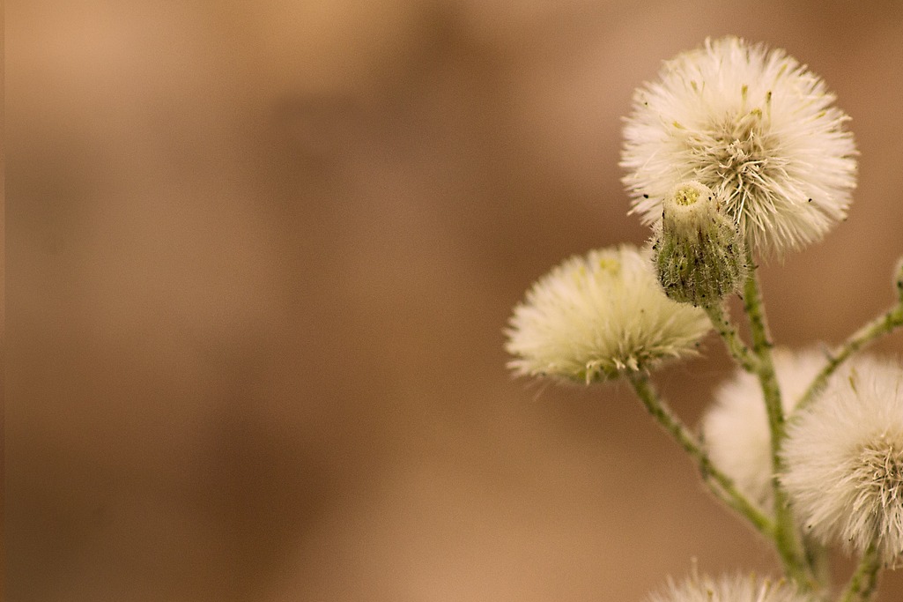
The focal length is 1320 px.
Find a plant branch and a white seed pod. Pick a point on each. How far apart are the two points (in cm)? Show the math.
Plant branch: at (776, 430), depth ≈ 8.9 cm
White seed pod: at (900, 463), depth ≈ 8.3 cm
Offset in the image plane ≈ 0.7 cm
Depth offset = 8.9 - 8.3 = 0.6 cm
Distance = √(offset in the image plane² + depth offset²) = √(0.7² + 0.6²) = 0.9 cm
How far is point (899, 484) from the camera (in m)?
0.083
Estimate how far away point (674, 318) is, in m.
0.089
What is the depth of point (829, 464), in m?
0.084
